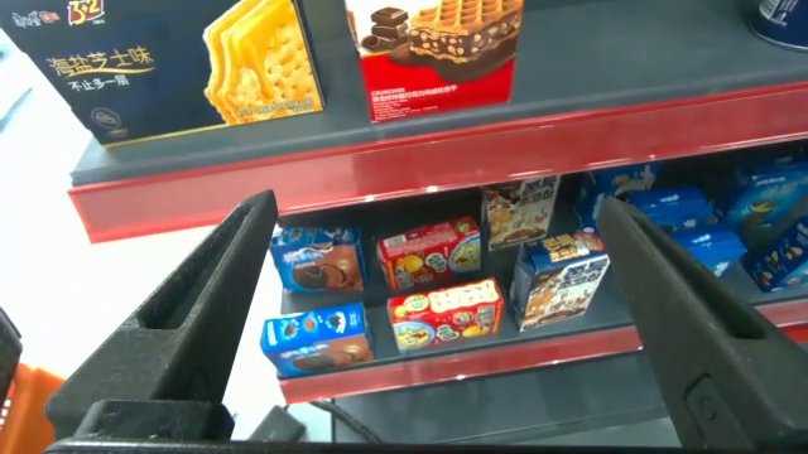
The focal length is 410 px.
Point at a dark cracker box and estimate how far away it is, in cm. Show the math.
Pixel: (190, 63)
Edges: (43, 72), (314, 72)
Apparent span = 314 - 43 = 271 px
True span: about 15.2 cm
Distance from the camera = focal length * true span / apparent span = 410 * 15.2 / 271 = 23.0 cm
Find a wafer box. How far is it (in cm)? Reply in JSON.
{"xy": [434, 51], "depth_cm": 23.7}
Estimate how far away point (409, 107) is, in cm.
26.2
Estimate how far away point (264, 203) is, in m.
0.119
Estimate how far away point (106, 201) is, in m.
0.260
